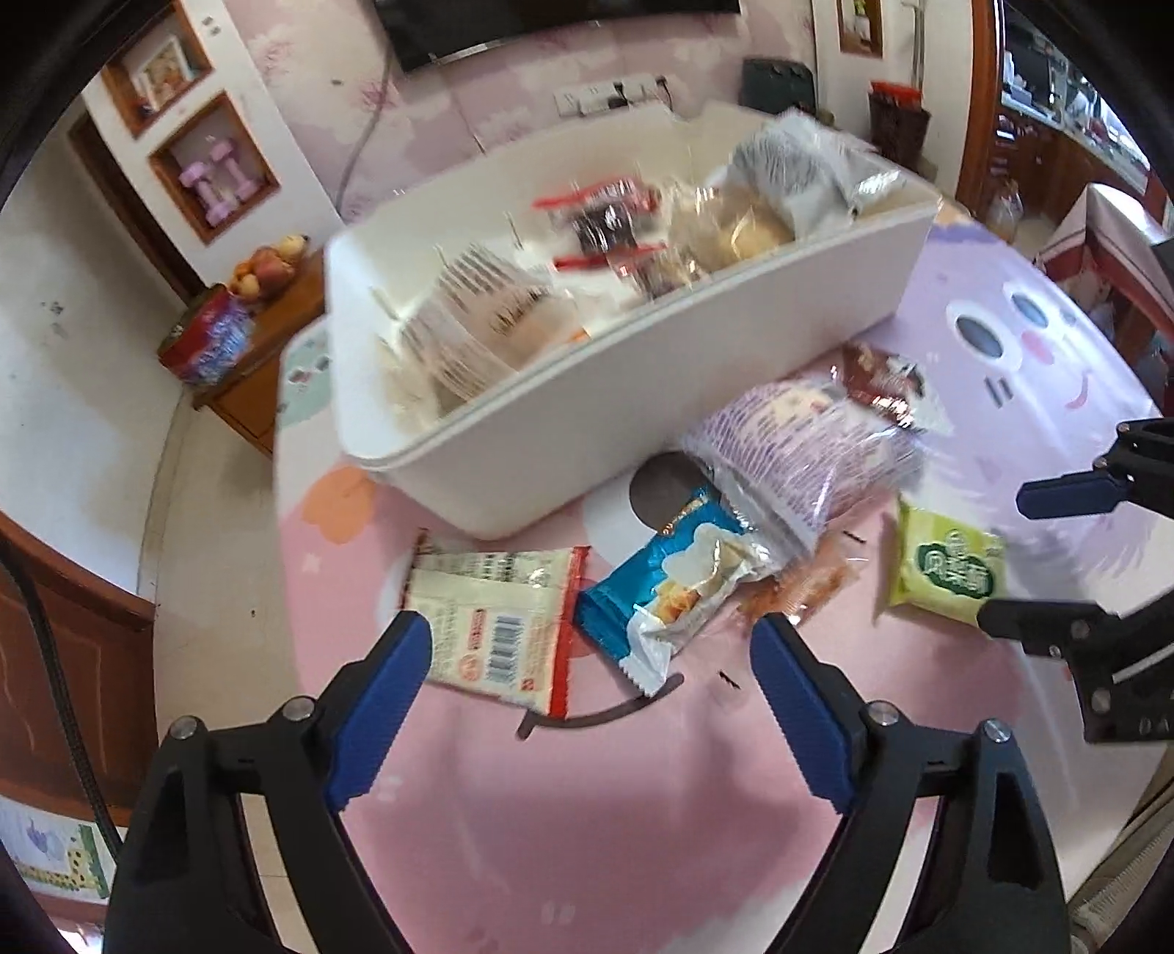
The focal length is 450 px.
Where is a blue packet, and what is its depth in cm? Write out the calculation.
Pixel: (642, 614)
Opposite edges: (607, 654), (740, 522)
Size in the image = √((740 − 607)² + (654 − 522)²) = 187 px
Physical size ≈ 6.7 cm
Depth = focal length × physical size / size in the image = 450 × 6.7 / 187 = 16.1 cm
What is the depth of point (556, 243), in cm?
31.1
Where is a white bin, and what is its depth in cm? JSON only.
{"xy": [564, 425], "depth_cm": 15.1}
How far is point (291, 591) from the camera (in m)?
0.217
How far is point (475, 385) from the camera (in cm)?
19.6
